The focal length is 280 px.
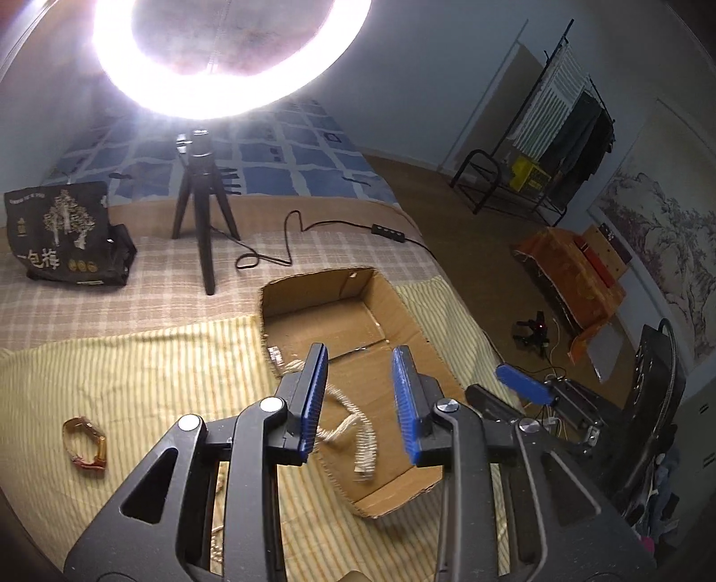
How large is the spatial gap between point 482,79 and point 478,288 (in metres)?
1.522

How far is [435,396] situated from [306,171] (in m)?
0.660

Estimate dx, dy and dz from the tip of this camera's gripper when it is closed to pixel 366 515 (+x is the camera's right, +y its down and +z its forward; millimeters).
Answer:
(7, 159, 39)

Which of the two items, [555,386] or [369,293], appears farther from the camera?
[369,293]

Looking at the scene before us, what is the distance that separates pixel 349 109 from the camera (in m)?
1.421

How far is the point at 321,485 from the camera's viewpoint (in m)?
0.224

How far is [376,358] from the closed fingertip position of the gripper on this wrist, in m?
0.227

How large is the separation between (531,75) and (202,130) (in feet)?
8.083

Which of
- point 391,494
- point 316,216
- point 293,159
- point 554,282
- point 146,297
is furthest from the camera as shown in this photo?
point 554,282

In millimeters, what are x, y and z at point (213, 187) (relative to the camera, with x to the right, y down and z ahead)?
(-186, -122, 303)

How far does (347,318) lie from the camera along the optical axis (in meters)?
0.371

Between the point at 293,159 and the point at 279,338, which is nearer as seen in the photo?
the point at 279,338

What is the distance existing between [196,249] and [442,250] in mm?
1103

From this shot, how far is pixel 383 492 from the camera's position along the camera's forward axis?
22.7cm

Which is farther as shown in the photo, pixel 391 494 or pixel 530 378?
pixel 391 494

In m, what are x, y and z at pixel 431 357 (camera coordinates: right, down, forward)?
(0.087, 0.090, 0.317)

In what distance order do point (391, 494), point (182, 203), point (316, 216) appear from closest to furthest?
point (391, 494), point (182, 203), point (316, 216)

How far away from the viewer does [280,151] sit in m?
0.681

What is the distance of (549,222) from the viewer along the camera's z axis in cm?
260.6

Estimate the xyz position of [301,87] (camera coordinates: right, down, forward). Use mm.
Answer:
(-59, -200, 225)

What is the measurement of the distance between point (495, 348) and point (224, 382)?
958mm

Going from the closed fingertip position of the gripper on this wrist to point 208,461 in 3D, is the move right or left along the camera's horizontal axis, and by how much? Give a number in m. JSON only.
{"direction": "left", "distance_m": 0.044}

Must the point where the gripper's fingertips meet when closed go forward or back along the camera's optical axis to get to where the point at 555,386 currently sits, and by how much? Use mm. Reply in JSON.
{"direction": "forward", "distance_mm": 45}

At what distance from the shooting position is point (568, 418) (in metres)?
0.150

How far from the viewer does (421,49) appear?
3.842ft

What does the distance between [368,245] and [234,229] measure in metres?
0.238

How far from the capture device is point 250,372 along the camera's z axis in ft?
0.916
